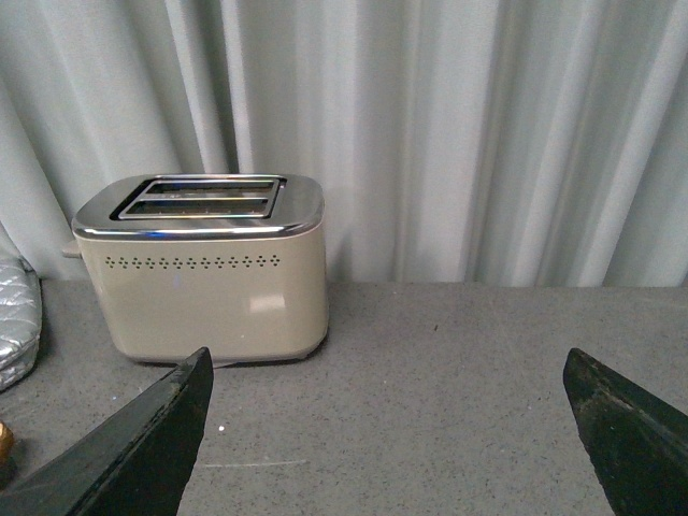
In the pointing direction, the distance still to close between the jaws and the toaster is 279 mm.
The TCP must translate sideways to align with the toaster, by 138 mm left.
